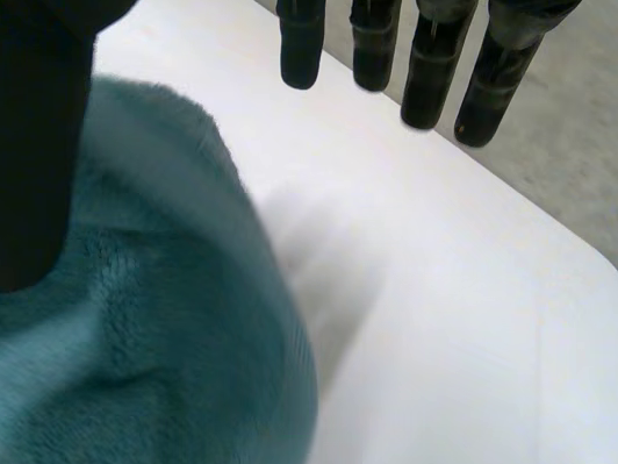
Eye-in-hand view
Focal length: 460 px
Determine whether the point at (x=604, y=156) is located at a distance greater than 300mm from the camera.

yes

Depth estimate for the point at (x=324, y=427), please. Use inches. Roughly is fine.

8in or so.

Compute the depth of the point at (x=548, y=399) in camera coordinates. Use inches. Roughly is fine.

Estimated at 12in.

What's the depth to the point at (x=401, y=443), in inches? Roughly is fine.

9in or so.

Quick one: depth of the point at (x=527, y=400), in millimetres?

The camera is 301mm from the point at (x=527, y=400).

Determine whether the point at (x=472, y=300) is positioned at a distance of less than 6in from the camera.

no

